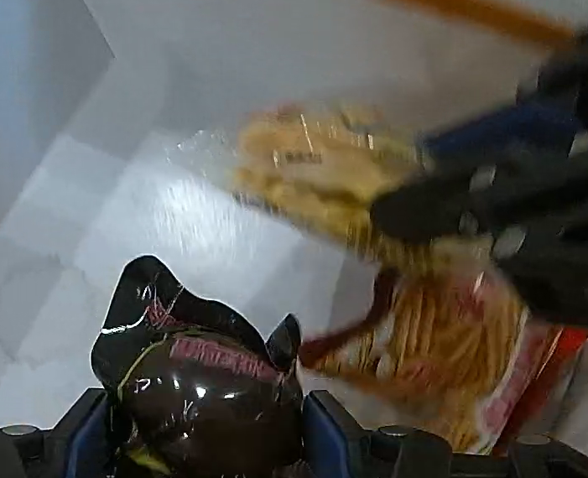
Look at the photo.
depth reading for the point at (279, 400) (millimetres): 128
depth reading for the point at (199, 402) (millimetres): 121
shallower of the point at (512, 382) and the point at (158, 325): point at (158, 325)
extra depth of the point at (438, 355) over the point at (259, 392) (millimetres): 60
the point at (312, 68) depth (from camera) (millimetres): 268
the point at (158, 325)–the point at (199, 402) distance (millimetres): 25
